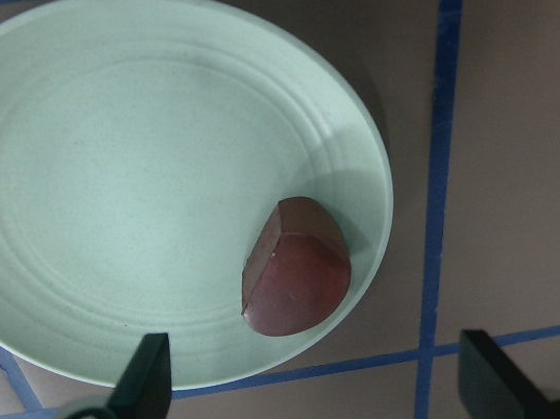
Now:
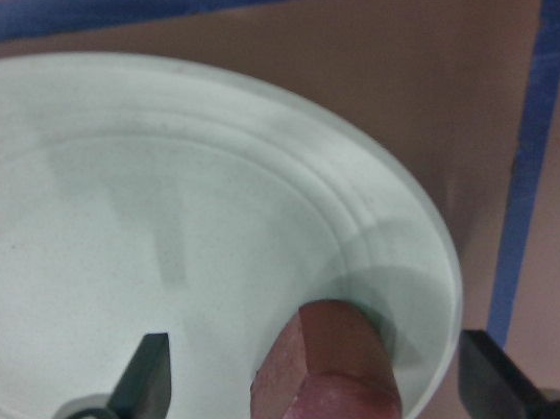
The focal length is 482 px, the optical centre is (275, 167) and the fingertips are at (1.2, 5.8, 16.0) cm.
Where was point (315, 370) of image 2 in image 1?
[287, 232]
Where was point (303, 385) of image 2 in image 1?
[278, 242]
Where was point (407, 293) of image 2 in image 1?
[357, 191]
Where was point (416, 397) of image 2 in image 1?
[366, 274]
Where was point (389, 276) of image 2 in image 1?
[344, 178]
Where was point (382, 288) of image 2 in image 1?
[340, 189]
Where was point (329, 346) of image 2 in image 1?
[298, 221]
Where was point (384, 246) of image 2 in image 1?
[339, 153]
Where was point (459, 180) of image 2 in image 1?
[394, 107]
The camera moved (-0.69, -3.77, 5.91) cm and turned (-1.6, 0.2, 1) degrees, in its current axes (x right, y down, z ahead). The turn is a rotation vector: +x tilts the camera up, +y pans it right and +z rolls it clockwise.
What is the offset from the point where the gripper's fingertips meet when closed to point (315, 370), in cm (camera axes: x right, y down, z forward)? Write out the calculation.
Match in image 1: (287, 232)
Lens distortion: small
With the camera's turn undone = (287, 232) rotated by (1.6, -0.2, -1) degrees = (286, 218)
Disparity in y = 218 - 370 = -152 px
Pixels from centre = 218 - 167 = 51 px
Depth = (focal length * move down - pixels from centre * move ahead) / disparity = (482 * (-3.77) - 51 * 5.91) / (-152) = (-1817.14 - 301.41) / (-152) = -2118.55 / (-152) = 13.9 cm
Right of the camera = (x - centre x) * depth / focal length = (315 - 275) * 13.9 / 482 = 1.2 cm
Down from the camera = (y - centre y) * depth / focal length = (370 - 167) * 13.9 / 482 = 5.9 cm
Offset = (right, down, depth) - fingertips = (1.2, 5.9, 13.9) - (1.2, 5.8, 16.0) = (0.0, 0.1, -2.1) cm
Is that point where the fingertips would close? yes
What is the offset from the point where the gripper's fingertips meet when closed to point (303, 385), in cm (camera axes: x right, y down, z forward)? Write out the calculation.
Match in image 1: (278, 242)
Lens distortion: small
With the camera's turn undone = (278, 242) rotated by (1.6, -0.2, -1) degrees = (277, 228)
Disparity in y = 228 - 385 = -157 px
Pixels from centre = 228 - 167 = 61 px
Depth = (focal length * move down - pixels from centre * move ahead) / disparity = (482 * (-3.77) - 61 * 5.91) / (-157) = (-1817.14 - 360.51) / (-157) = -2177.65 / (-157) = 13.9 cm
Right of the camera = (x - centre x) * depth / focal length = (303 - 275) * 13.9 / 482 = 0.8 cm
Down from the camera = (y - centre y) * depth / focal length = (385 - 167) * 13.9 / 482 = 6.3 cm
Offset = (right, down, depth) - fingertips = (0.8, 6.3, 13.9) - (1.2, 5.8, 16.0) = (-0.4, 0.5, -2.1) cm
Is that point where the fingertips would close? yes
